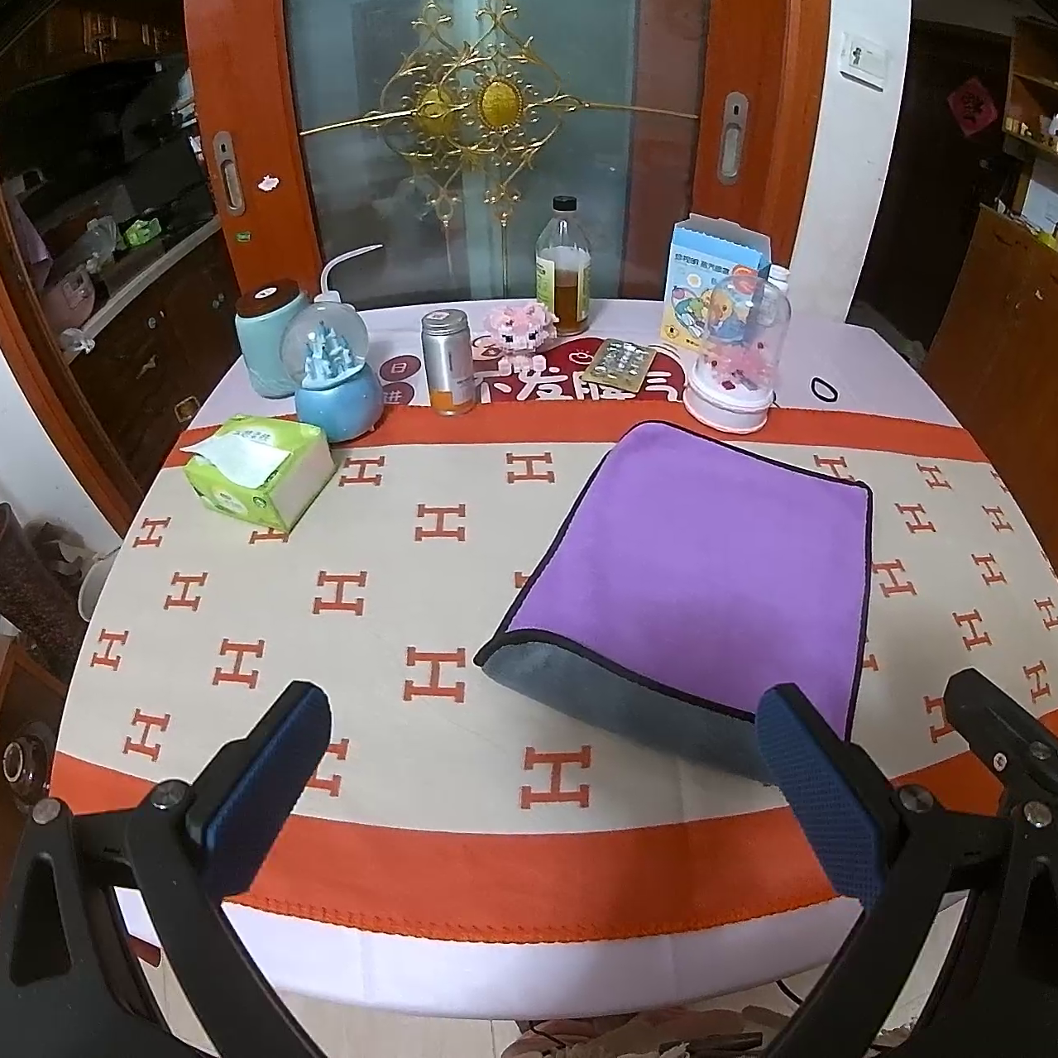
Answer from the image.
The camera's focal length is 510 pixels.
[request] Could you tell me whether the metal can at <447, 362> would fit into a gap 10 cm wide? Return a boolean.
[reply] true
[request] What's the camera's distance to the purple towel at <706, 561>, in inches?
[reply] 16.6
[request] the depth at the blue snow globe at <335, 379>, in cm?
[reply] 48.1
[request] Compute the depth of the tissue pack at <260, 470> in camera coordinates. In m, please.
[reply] 0.413
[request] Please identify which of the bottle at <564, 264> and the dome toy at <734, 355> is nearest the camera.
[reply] dome toy
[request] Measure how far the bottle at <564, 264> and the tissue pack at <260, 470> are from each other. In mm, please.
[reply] 442
